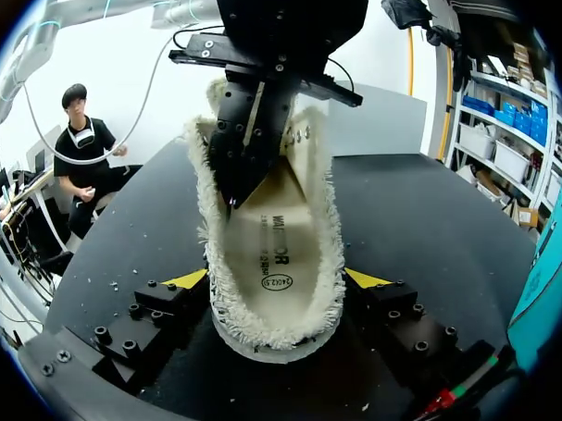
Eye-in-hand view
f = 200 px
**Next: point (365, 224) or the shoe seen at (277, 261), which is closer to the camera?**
The shoe seen at (277, 261).

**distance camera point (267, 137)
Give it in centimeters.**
11.5 centimeters.

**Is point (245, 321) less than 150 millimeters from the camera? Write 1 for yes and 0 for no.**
1

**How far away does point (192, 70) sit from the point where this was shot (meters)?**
1.076 meters.

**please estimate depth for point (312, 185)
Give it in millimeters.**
106 millimeters.

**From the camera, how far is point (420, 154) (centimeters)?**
39.9 centimeters.

